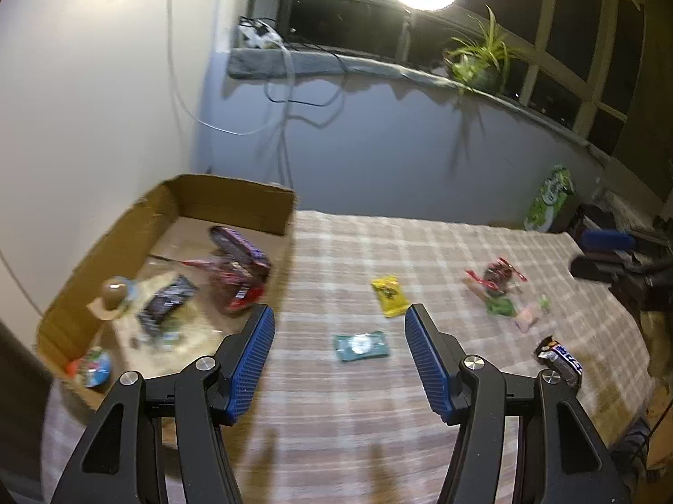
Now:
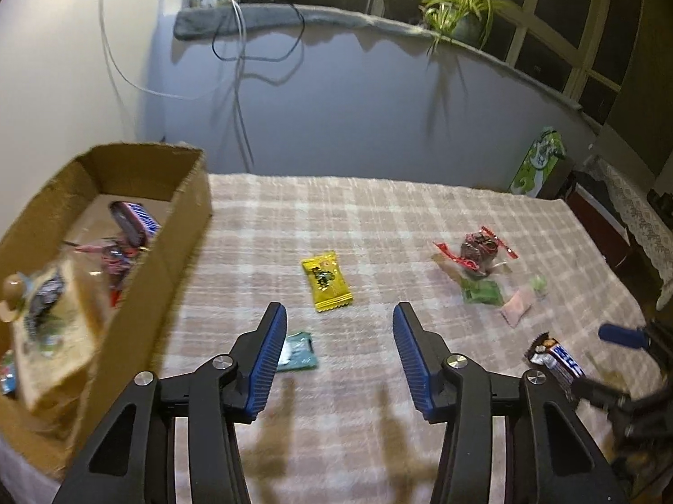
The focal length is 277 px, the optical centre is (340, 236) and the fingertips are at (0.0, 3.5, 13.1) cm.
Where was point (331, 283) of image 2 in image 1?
[395, 298]
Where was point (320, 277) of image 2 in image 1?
[387, 293]
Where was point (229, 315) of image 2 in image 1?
[321, 319]
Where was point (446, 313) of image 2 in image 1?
[475, 321]
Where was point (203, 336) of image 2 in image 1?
[303, 334]
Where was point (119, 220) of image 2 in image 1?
[219, 242]
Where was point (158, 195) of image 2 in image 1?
[246, 224]
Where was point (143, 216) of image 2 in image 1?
[243, 240]
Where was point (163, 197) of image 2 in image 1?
[252, 226]
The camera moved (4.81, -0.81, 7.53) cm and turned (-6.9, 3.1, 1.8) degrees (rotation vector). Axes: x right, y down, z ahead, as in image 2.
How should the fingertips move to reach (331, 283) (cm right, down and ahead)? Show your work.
In image 1: (395, 298)
Lens distortion: small
With the camera's turn undone = (395, 298) rotated by (6.9, -3.1, -1.8) degrees = (380, 262)
Shift in x = 380 - 331 = 49 px
Pixels from centre = 380 - 340 = 40 px
Depth = (focal length * move right - pixels from centre * move ahead) / shift = (277 * 4.81 - 40 * 7.53) / 49 = (1332.37 - 301.2) / 49 = 1031.17 / 49 = 21.0 cm
Right of the camera = (x - centre x) * depth / focal length = (331 - 340) * 21.0 / 277 = -0.7 cm
Down from the camera = (y - centre y) * depth / focal length = (283 - 236) * 21.0 / 277 = 3.6 cm
Offset = (right, down, depth) - fingertips = (-0.7, 3.6, 21.0) - (0.0, 3.5, 13.1) = (-0.7, 0.1, 7.9) cm
If I closed now, would that point be between the fingertips? no
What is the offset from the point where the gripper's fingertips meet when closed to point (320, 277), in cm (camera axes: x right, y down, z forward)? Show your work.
In image 1: (387, 293)
Lens distortion: small
With the camera's turn undone = (387, 293) rotated by (6.9, -3.1, -1.8) degrees = (372, 257)
Shift in x = 372 - 320 = 52 px
Pixels from centre = 372 - 340 = 32 px
Depth = (focal length * move right - pixels from centre * move ahead) / shift = (277 * 4.81 - 32 * 7.53) / 52 = (1332.37 - 240.96) / 52 = 1091.41 / 52 = 21.0 cm
Right of the camera = (x - centre x) * depth / focal length = (320 - 340) * 21.0 / 277 = -1.5 cm
Down from the camera = (y - centre y) * depth / focal length = (277 - 236) * 21.0 / 277 = 3.1 cm
Offset = (right, down, depth) - fingertips = (-1.5, 3.1, 21.0) - (0.0, 3.5, 13.1) = (-1.5, -0.4, 7.9) cm
If I closed now, would that point be between the fingertips? no
